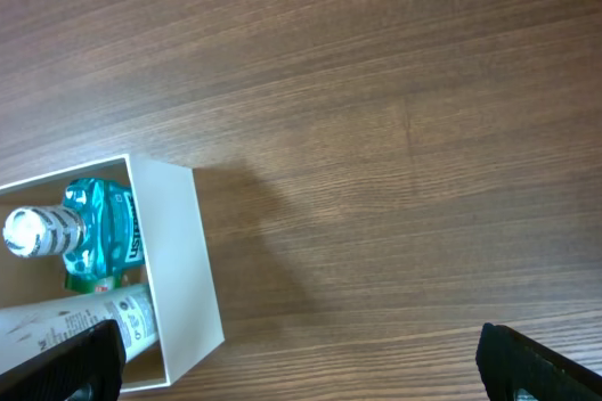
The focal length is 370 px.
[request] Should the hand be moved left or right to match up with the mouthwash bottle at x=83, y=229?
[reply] Left, that's it.
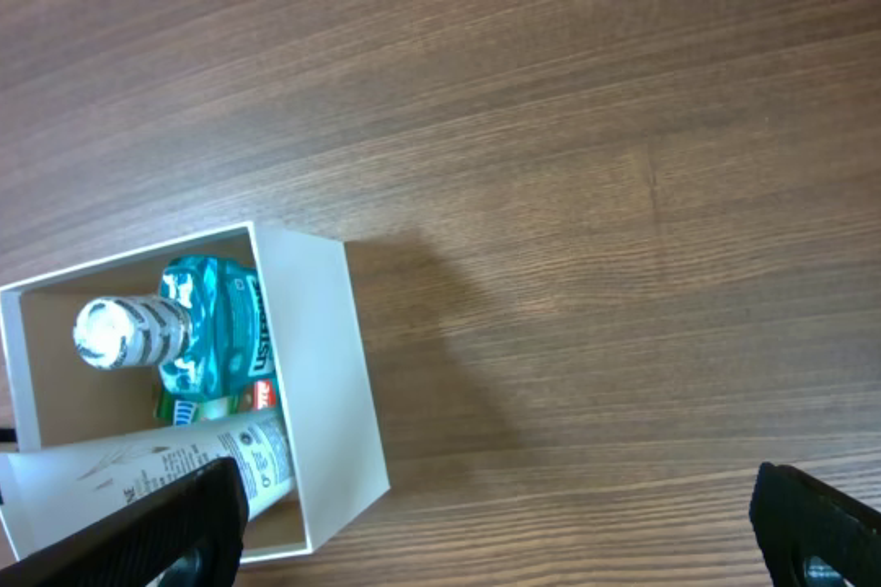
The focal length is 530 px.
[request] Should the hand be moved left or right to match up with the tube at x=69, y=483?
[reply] Left, that's it.
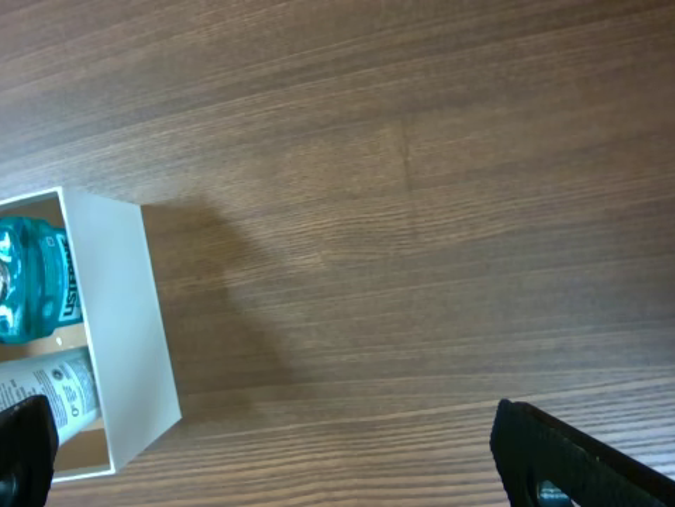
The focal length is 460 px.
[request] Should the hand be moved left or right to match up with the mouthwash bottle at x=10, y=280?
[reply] Left, that's it.
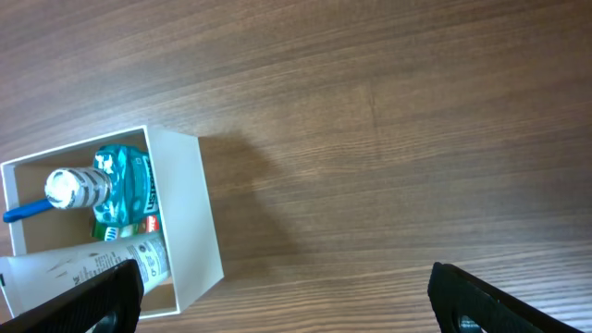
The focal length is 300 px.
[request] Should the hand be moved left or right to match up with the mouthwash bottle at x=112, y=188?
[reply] Left, that's it.
